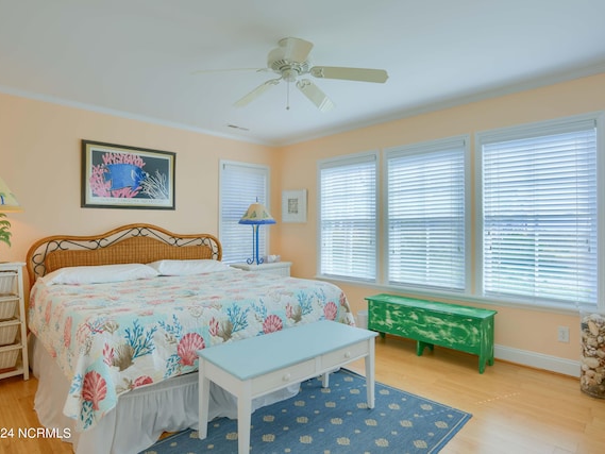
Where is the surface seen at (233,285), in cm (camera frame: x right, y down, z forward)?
(-62, 53, 327)

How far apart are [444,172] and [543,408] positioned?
2288mm

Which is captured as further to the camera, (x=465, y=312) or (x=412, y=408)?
(x=465, y=312)

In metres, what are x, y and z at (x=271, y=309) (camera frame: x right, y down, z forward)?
(-0.23, 0.63, 2.75)

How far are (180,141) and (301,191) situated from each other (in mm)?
1789

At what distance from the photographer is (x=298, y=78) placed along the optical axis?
312 cm

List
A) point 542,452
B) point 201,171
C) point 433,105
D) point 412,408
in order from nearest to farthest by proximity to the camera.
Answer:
point 542,452 < point 412,408 < point 433,105 < point 201,171

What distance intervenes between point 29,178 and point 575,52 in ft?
16.0

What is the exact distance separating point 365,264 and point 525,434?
2.59 meters

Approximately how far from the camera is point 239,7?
2170 mm

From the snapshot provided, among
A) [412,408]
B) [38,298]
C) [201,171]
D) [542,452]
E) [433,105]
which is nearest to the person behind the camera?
[542,452]

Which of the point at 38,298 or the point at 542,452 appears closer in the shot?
the point at 542,452

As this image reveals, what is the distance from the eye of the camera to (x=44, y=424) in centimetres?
245

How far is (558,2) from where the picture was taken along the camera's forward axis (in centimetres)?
206

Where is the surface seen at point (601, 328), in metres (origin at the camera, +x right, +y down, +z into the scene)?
(2.29, 0.78, 2.66)

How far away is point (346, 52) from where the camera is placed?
272 centimetres

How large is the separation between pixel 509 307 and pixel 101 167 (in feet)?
14.7

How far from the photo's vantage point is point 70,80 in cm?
325

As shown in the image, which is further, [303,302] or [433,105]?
[433,105]

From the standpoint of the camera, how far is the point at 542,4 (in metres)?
2.08

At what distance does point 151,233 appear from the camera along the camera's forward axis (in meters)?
4.41

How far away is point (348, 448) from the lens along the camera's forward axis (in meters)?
2.12

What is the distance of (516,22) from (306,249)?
3.71 metres
